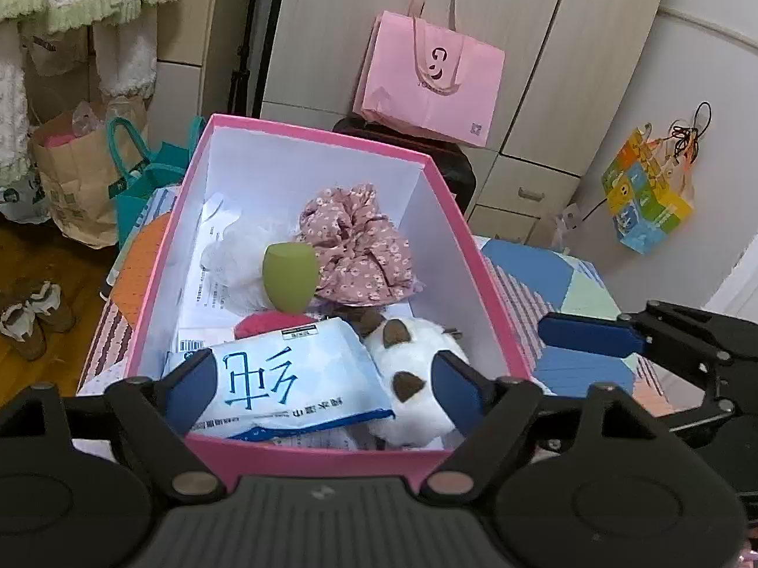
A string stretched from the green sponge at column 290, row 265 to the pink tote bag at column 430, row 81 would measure 77.6 cm.
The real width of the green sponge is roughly 4.0 cm.
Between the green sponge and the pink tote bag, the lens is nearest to the green sponge.
